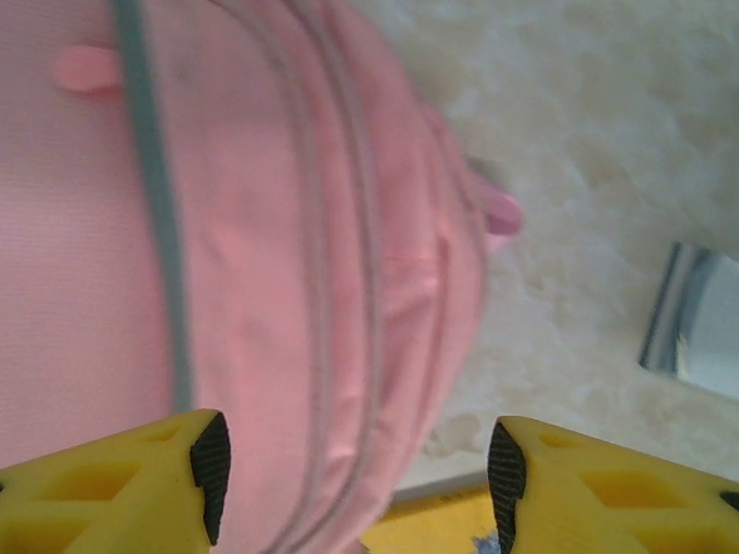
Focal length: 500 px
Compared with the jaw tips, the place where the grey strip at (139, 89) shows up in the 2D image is higher.
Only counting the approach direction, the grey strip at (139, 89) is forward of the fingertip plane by 8 centimeters.
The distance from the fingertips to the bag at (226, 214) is 9 centimeters.
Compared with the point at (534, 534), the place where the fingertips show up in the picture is higher.
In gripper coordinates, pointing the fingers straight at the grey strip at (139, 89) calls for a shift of 7 centimeters left and 5 centimeters up.
